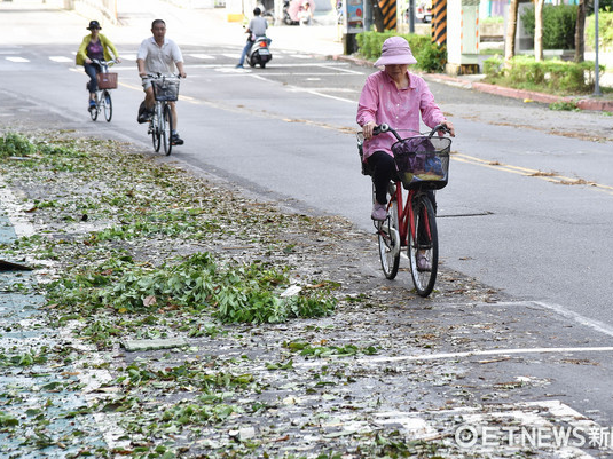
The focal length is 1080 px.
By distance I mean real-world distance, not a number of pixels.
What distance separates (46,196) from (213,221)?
106 inches

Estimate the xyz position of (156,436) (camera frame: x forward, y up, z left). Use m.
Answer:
(5.08, -0.98, 0.71)

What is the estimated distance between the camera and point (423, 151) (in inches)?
297

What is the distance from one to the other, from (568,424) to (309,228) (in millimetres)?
5851

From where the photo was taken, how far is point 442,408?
17.7ft

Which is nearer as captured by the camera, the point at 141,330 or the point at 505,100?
the point at 141,330

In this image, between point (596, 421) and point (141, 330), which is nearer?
point (596, 421)

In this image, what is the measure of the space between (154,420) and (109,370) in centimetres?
94

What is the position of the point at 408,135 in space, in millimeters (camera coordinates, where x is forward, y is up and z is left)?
(8108, 708, -768)

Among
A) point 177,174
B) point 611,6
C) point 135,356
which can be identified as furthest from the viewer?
point 611,6

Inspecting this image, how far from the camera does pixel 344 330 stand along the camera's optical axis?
6970 millimetres

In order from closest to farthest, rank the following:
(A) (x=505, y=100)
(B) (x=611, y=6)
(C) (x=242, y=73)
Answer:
(A) (x=505, y=100) → (C) (x=242, y=73) → (B) (x=611, y=6)

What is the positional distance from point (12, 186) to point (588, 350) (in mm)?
8887

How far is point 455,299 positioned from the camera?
7.82m

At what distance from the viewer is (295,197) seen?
12799mm

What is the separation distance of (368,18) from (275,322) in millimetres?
38373

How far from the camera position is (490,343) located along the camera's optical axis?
656cm

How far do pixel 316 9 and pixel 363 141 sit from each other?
69893mm

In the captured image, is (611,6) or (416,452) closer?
(416,452)

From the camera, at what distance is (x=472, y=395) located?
558 centimetres

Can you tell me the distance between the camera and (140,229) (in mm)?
10536

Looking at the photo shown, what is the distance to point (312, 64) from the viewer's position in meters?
40.2

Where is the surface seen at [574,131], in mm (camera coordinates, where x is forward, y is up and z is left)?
(19629, 1801, -4899)
